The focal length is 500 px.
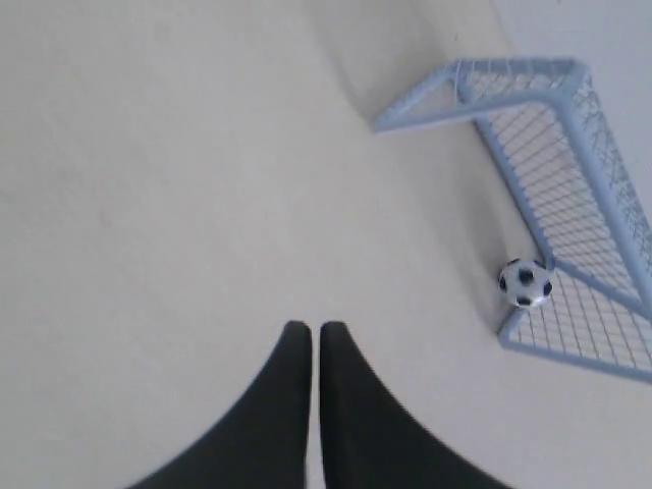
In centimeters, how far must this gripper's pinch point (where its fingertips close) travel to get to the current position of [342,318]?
18.0

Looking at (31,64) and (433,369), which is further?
(433,369)

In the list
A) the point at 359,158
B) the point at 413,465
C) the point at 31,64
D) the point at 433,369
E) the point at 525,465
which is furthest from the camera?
the point at 525,465

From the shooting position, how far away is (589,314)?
1.463ft

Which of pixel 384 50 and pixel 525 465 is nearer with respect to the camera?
pixel 384 50

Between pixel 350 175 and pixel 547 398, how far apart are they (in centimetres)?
26.2

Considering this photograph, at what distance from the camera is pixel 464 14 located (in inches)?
14.10

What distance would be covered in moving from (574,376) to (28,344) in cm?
41.1

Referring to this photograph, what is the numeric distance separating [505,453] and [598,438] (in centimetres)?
13.2

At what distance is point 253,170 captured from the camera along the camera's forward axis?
0.268 m

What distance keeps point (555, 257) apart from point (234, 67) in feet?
0.943

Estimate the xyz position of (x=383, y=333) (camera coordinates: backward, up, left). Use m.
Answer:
(-0.316, -0.068, -0.037)

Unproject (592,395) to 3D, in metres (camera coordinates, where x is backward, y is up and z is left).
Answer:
(-0.449, -0.151, -0.237)

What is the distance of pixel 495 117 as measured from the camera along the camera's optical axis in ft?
1.235

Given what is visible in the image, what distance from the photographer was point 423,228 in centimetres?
33.6

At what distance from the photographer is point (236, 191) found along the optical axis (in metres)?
0.262

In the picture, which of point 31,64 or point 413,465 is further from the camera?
point 31,64

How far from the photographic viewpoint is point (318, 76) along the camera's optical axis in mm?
292

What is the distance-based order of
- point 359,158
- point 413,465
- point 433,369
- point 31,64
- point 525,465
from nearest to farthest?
point 413,465
point 31,64
point 359,158
point 433,369
point 525,465

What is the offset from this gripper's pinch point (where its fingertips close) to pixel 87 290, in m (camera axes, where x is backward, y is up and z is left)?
(-0.101, 0.003, 0.103)

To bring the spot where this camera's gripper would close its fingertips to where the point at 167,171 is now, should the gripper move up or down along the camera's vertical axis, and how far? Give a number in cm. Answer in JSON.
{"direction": "up", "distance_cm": 5.8}

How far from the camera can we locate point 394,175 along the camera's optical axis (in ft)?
1.060

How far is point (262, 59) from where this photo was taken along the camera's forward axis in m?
0.272

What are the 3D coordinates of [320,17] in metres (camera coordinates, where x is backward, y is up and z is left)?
(-0.294, 0.121, 0.002)

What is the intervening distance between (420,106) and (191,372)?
0.219m

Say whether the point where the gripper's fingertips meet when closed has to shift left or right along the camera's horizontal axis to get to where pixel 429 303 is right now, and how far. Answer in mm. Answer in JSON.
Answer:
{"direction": "right", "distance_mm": 71}
